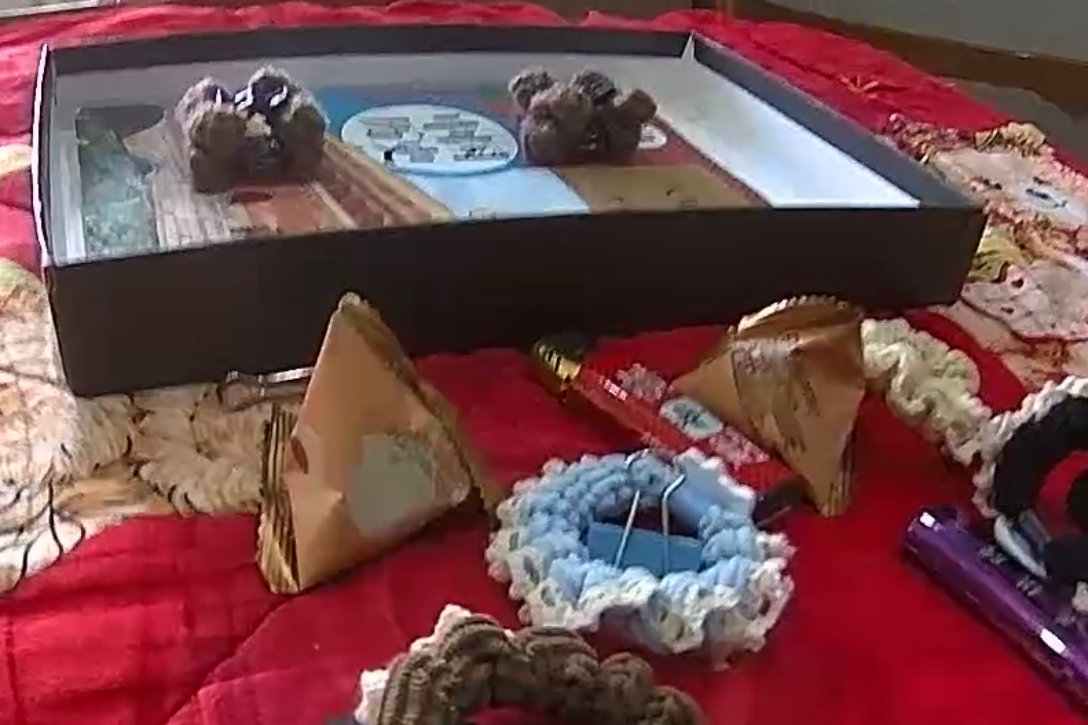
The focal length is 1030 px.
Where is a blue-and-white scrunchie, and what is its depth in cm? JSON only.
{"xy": [721, 607], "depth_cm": 19.4}
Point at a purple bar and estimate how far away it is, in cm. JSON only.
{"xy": [1065, 644], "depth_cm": 20.0}
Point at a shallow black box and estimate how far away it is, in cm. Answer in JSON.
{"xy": [178, 315], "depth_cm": 25.5}
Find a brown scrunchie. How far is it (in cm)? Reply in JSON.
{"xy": [468, 669], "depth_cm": 15.9}
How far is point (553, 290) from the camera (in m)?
0.286
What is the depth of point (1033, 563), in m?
0.221
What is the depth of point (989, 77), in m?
0.850
